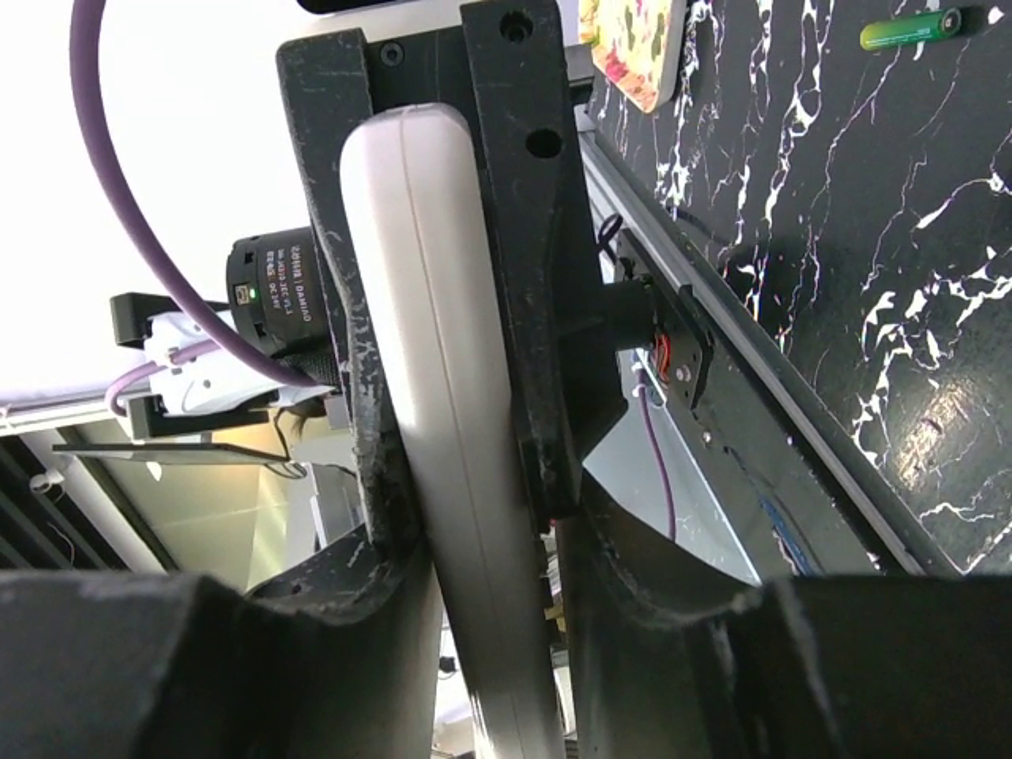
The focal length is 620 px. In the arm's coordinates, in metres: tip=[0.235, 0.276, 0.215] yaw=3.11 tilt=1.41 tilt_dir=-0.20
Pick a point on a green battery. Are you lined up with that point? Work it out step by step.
Green battery: pixel (891, 32)
Spot straight below the gripper: right of the image
Offset right in the image ≈ -0.156 m
Offset up in the image ≈ 0.057 m
Image right, in the arm's axes = (cos(yaw), sin(yaw)) = (cos(3.11), sin(3.11)) = (-1.000, 0.032)
Image up, in the arm's axes = (-sin(yaw), cos(yaw)) = (-0.032, -1.000)
Move = offset right × image right + offset up × image up = -0.156 × (-1.000, 0.032) + 0.057 × (-0.032, -1.000) = (0.154, -0.062) m
Goal = tip + move = (0.235, 0.276) + (0.154, -0.062) = (0.389, 0.214) m
Distance to move = √(0.154² + (-0.062)²) = 0.166 m
Lined up (within 0.02 m)? 0.166 ≥ 0.02, so no
